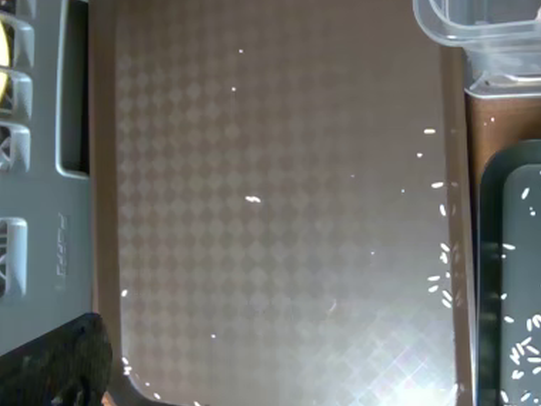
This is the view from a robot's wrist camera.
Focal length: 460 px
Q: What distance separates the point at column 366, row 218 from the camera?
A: about 29.2 centimeters
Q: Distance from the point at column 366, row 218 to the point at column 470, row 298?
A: about 7.9 centimeters
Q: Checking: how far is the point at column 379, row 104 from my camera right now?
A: about 28.7 centimeters
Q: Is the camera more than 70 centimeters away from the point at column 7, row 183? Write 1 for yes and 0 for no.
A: 0
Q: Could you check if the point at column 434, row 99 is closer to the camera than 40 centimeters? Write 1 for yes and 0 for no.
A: 1
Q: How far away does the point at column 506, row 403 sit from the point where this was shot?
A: about 25.0 centimeters
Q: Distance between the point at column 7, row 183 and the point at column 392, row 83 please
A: about 28.6 centimeters
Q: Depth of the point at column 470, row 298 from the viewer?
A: about 25.3 centimeters
